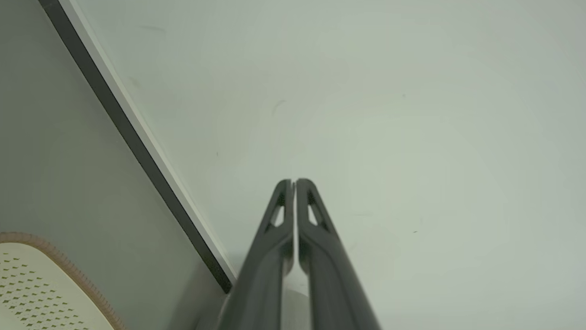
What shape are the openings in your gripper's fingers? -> Narrow and roughly triangular
In terms of distance to the camera, which is greater: the spot at column 17, row 281 or the spot at column 62, row 36? -> spot at column 62, row 36
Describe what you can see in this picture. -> Two dark gripper fingers point toward a large pale surface with a dark strip along its edge, beside a grey area where a cream perforated object with a tan rim is partly in view.
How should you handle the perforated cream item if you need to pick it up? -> Grip its edge gently
Is the spot at column 216, row 214 or is the spot near column 21, row 306 the farther one from the camera? -> spot at column 216, row 214
